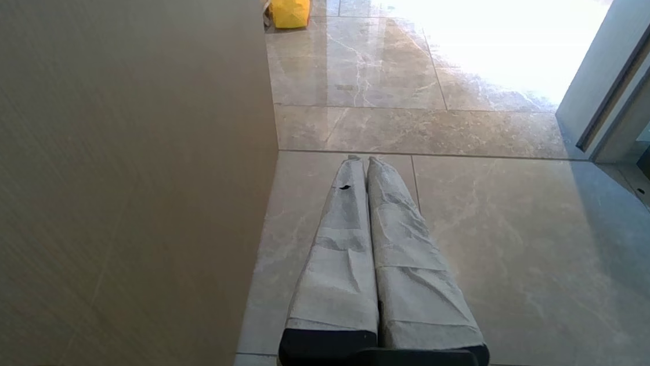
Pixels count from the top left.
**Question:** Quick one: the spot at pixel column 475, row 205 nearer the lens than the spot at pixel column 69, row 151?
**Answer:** no

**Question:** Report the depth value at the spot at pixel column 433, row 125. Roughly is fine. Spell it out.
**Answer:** one thousand two hundred forty-seven millimetres

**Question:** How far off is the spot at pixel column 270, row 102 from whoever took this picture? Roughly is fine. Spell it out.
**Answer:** one thousand twenty-eight millimetres

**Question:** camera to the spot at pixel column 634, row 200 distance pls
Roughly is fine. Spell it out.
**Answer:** one thousand eight millimetres

